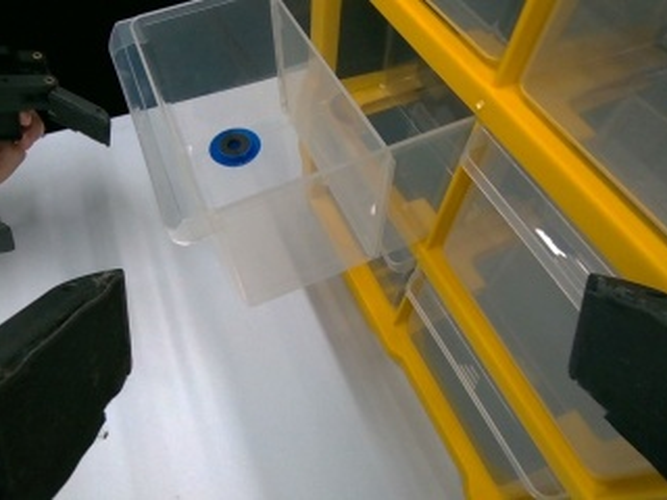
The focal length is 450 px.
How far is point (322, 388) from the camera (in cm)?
31.0
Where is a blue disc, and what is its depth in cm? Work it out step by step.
Location: (234, 146)
Edge pixels: (211, 147), (259, 147)
Span in the image = 259 - 211 = 48 px
Physical span ≈ 2.7 cm
Distance from the camera = focal length × physical span / span in the image = 450 × 2.7 / 48 = 25.3 cm
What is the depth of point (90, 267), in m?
0.359
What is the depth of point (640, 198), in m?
0.117
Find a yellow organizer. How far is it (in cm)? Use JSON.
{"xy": [545, 215], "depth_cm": 14.1}
